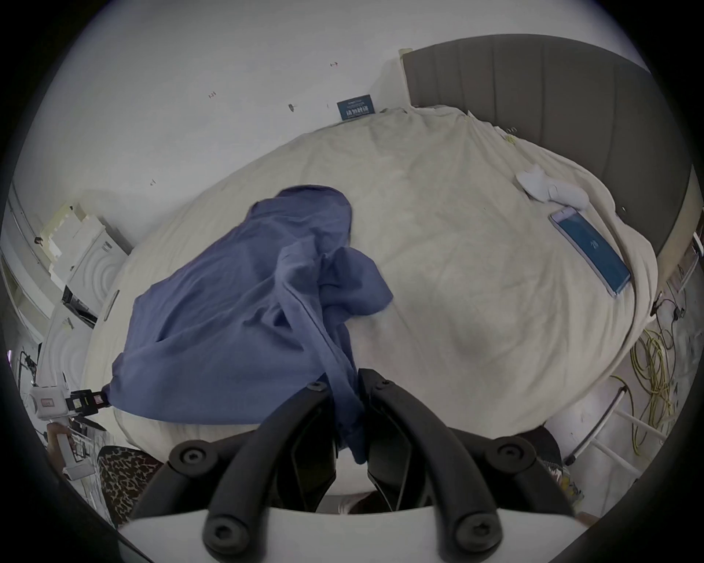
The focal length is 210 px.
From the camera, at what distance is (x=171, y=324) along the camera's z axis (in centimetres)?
25.8

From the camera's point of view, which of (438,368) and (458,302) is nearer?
(438,368)

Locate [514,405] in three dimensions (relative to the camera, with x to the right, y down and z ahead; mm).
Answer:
(136, 104, 119)

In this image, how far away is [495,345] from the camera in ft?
0.507

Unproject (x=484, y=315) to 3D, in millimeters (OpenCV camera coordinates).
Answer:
(127, 32, 173)

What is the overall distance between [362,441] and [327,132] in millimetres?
943

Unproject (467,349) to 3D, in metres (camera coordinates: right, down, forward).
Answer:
(0.102, 0.060, 0.162)

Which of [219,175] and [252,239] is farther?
[219,175]

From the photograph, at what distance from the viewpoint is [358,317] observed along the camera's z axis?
0.694 ft

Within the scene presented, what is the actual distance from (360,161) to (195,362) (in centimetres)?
47.9

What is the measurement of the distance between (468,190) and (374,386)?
0.311 meters

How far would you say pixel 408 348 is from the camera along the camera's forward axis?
18.0cm

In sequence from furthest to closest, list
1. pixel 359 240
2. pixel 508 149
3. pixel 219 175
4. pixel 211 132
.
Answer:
pixel 219 175 → pixel 211 132 → pixel 508 149 → pixel 359 240

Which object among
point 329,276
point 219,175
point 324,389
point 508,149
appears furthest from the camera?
point 219,175

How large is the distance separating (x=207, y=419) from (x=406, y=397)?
25.3cm

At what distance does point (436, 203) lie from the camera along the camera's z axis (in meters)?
0.272

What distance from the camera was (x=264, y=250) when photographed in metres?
0.296

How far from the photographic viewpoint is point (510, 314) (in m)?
0.163

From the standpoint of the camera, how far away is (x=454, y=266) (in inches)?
8.31

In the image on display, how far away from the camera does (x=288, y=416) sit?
6.4 cm

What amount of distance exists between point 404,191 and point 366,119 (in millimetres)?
724

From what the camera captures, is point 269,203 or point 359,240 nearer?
point 359,240

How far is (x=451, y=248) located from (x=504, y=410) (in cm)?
17.9
